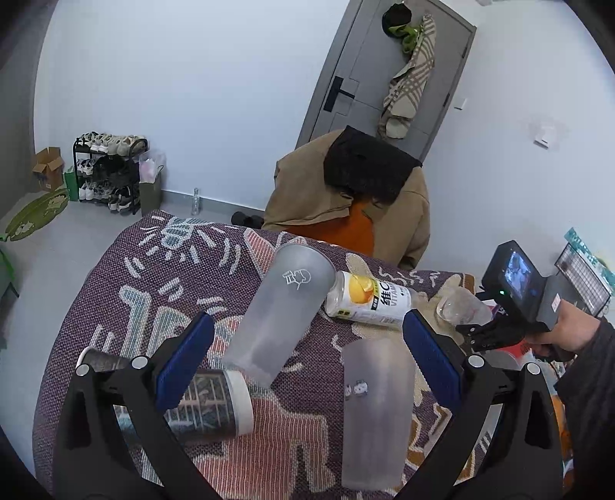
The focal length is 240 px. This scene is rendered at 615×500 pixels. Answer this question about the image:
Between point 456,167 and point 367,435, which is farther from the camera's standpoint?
point 456,167

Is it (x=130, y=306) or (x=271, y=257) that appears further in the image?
(x=271, y=257)

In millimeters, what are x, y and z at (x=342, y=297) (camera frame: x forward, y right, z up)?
(280, 43, -62)

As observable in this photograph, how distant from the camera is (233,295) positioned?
11.43 inches

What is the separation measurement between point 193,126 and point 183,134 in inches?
3.66

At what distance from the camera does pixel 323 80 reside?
3.809 ft

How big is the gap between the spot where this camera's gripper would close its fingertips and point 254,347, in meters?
0.098

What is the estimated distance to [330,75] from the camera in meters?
1.143

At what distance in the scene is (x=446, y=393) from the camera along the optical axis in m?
0.063

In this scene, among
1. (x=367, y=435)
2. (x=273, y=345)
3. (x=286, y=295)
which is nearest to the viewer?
(x=367, y=435)

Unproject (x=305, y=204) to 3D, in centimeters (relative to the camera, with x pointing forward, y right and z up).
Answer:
(87.2, -0.8, 15.6)

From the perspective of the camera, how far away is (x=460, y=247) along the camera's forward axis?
1106mm

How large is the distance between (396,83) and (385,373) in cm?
153.1

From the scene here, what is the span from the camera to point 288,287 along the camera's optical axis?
0.799ft

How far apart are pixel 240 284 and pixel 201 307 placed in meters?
0.063

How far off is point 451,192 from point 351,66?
98.1cm

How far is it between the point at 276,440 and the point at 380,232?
70.4 centimetres

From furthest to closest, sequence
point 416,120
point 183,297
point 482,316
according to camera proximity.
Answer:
point 416,120 > point 482,316 > point 183,297

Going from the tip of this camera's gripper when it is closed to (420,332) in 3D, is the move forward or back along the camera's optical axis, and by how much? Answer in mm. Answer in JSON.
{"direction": "back", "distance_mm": 38}

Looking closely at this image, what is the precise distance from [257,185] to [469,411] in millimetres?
1671

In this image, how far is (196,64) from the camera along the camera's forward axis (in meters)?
0.997

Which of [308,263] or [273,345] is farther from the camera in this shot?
[308,263]

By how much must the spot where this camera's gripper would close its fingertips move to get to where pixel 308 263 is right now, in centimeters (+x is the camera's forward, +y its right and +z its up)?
(13.1, 0.1, 1.6)

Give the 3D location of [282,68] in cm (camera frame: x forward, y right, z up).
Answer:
(110.2, -14.6, 105.1)

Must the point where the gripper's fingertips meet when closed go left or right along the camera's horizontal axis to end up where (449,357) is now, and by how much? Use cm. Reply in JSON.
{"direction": "right", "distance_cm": 5.4}

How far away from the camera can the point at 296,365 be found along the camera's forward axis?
0.244m

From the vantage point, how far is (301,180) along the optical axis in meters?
0.843
